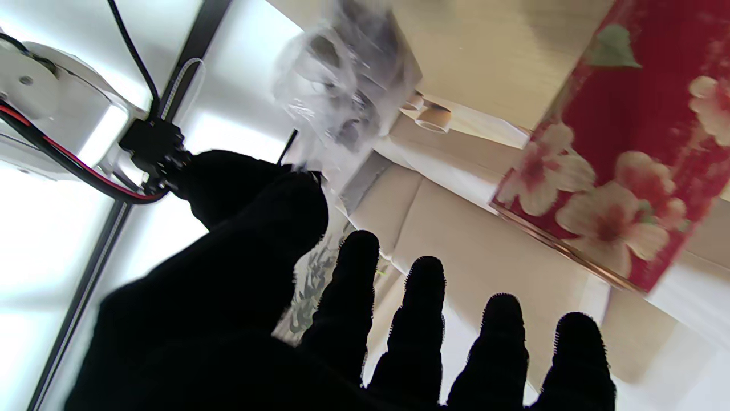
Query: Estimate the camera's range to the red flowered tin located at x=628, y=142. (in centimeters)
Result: Estimated at 15 cm.
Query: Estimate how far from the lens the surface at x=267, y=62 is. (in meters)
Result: About 1.03 m from the camera.
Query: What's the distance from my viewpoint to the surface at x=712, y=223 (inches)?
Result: It's roughly 17 in from the lens.
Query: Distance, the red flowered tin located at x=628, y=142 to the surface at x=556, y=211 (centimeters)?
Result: 5 cm
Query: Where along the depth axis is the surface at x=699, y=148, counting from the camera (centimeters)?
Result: Somewhere near 14 cm.
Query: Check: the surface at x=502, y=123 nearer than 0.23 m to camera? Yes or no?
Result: no
